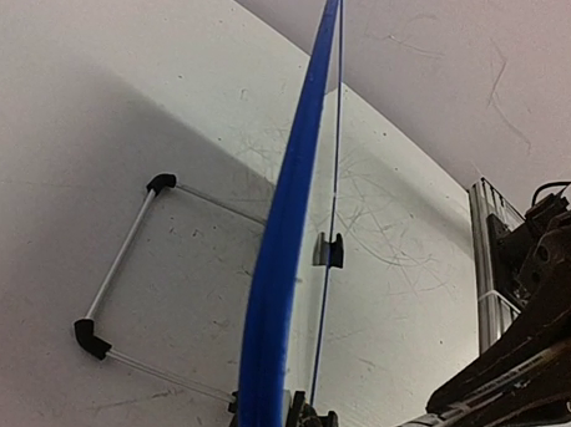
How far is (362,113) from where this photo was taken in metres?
0.651

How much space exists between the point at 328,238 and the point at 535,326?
0.265m

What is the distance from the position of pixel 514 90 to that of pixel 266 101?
445 millimetres

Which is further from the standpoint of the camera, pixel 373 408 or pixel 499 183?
pixel 499 183

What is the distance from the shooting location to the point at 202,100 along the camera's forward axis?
42.8 cm

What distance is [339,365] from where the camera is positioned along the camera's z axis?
1.019ft

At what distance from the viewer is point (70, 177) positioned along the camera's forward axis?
27.7 centimetres

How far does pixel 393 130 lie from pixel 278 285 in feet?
2.202

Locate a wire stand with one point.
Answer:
(121, 252)

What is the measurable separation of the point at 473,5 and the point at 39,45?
0.624 meters

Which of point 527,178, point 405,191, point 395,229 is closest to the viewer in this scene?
point 395,229

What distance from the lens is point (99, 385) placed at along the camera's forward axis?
0.205 m

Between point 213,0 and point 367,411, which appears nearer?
point 367,411

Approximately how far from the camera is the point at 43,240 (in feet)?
0.776

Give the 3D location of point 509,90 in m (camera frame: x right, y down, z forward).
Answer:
(0.386, -0.210, 0.641)

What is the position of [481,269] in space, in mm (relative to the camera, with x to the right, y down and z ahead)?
(277, 80, 553)

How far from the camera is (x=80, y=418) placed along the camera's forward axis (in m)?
0.188

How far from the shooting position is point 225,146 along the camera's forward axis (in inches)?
15.73
